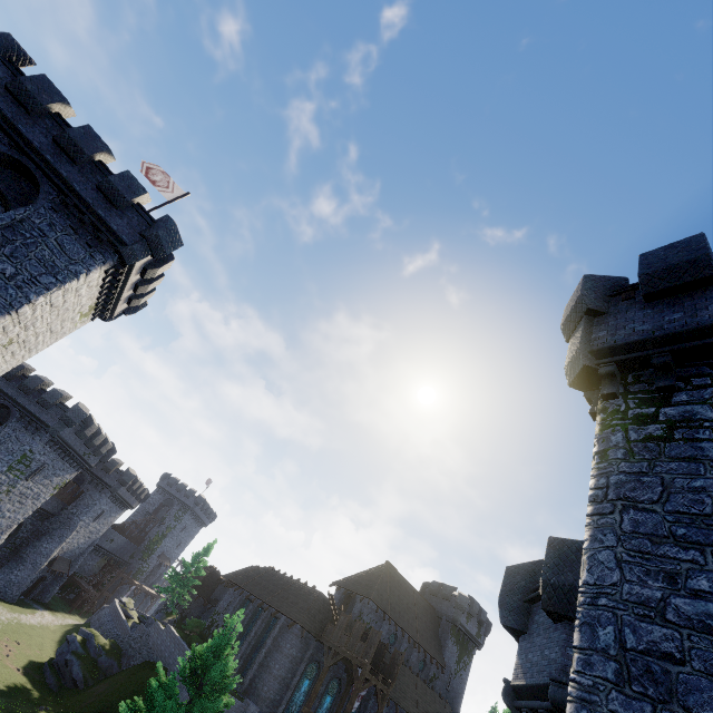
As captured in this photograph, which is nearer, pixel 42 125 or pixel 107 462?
pixel 42 125

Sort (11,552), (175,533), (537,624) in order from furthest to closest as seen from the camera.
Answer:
(175,533) → (11,552) → (537,624)

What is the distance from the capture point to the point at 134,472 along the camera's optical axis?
51031mm

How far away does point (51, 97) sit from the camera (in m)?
16.8

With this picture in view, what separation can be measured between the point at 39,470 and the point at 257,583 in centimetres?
2483

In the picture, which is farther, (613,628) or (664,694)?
(613,628)

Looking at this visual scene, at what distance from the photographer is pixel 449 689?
43719mm

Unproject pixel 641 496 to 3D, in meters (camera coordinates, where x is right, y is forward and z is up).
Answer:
(4.89, 6.12, -2.40)

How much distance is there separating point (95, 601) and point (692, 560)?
75088 millimetres

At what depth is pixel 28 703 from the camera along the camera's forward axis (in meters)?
25.9

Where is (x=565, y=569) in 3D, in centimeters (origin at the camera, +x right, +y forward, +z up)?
(528, 901, -539)

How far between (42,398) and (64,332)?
17.2 metres

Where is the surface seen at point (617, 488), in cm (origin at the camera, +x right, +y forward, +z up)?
(474, 646, -239)

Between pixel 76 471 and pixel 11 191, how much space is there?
3472cm

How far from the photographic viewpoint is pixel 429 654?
42281 millimetres

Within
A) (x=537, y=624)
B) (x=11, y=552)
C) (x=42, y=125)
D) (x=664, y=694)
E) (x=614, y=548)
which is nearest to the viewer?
(x=664, y=694)

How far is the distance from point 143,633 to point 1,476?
2084cm

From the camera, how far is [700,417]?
653 cm

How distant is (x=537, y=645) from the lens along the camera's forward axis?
9.55 meters

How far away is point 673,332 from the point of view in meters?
7.71

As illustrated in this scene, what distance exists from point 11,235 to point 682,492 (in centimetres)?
2368

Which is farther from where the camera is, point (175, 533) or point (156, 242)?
point (175, 533)

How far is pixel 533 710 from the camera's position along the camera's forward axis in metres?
8.80
